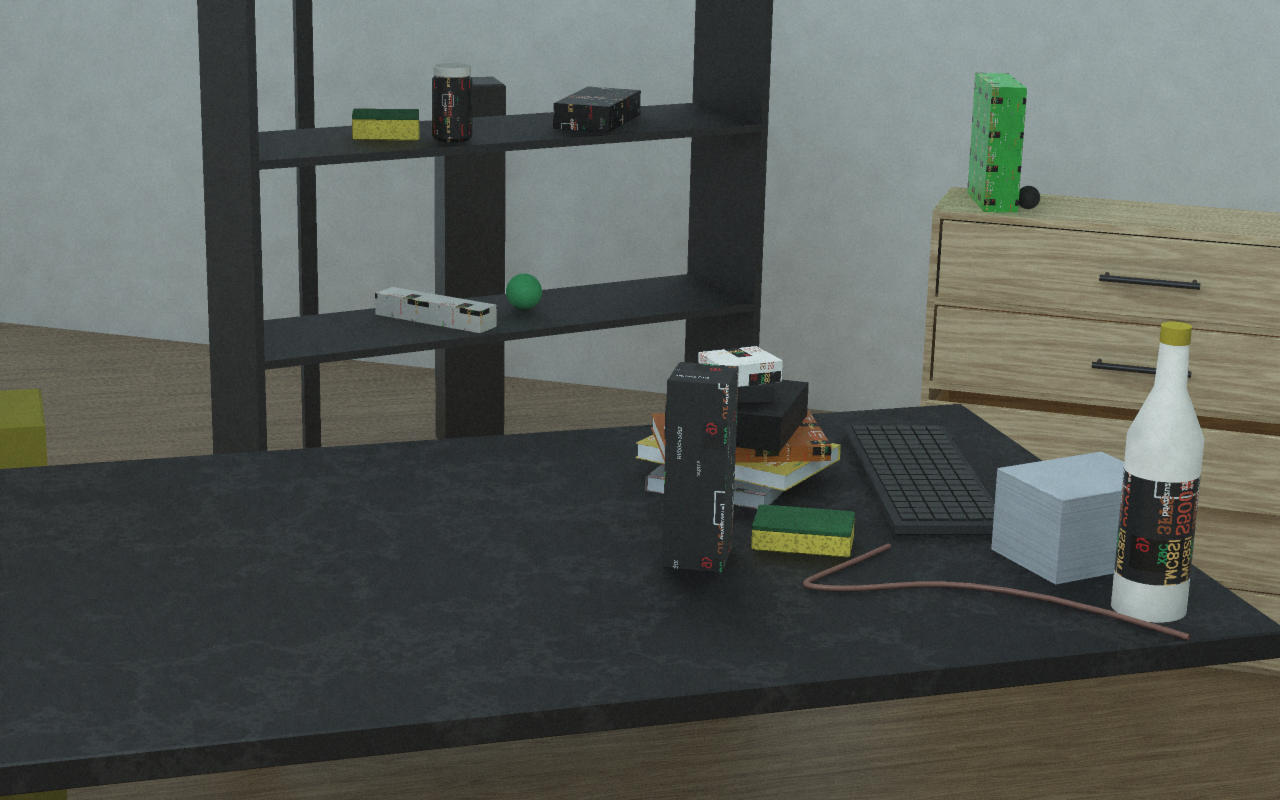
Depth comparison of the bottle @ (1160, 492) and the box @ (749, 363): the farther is the box.
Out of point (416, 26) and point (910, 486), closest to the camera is point (910, 486).
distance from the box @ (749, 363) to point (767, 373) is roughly 0.03 meters
